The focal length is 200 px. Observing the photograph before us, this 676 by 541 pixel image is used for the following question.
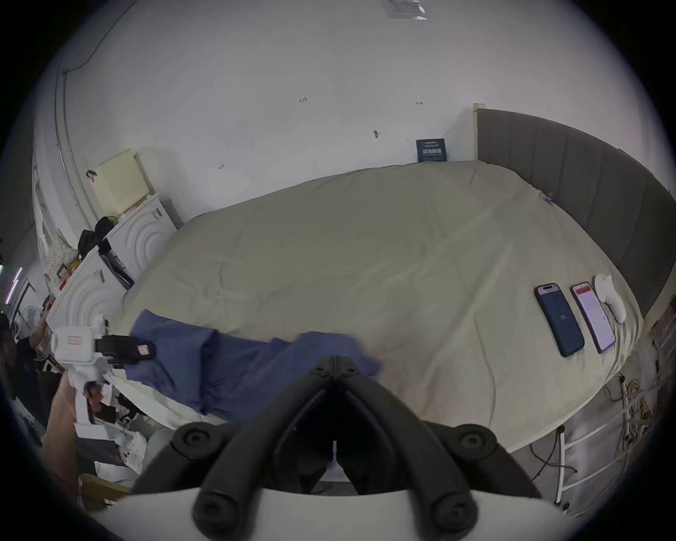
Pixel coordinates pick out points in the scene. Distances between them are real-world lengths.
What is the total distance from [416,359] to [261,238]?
0.569 m

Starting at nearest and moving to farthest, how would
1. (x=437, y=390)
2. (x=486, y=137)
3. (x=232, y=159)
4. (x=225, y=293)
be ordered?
(x=437, y=390) < (x=225, y=293) < (x=486, y=137) < (x=232, y=159)

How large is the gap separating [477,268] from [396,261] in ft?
0.558

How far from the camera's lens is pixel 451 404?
195mm

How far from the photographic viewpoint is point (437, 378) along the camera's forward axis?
0.227 metres

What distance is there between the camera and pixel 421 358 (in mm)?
256

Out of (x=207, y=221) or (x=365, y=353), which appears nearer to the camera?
(x=365, y=353)

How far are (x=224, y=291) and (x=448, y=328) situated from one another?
0.502m

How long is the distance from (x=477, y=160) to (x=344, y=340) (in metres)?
1.218

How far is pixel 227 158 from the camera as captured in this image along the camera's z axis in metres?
1.008

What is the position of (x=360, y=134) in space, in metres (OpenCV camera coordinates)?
(0.123, -0.740, 0.922)

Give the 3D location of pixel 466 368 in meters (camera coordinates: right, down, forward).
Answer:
(0.181, 0.138, 0.223)

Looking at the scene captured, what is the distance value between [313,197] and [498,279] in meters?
0.724

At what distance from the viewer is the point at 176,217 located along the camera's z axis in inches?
51.14

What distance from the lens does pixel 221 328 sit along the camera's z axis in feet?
1.236

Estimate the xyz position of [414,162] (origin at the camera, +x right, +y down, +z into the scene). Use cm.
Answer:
(44.2, -62.3, 99.2)

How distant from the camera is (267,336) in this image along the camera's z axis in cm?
34.1

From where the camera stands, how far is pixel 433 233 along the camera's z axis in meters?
0.438

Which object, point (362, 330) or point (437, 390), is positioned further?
point (362, 330)

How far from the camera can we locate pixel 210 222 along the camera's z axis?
3.245 ft

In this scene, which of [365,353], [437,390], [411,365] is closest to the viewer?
[437,390]

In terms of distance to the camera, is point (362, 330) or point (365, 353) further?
point (362, 330)

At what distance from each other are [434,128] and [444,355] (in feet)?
3.801
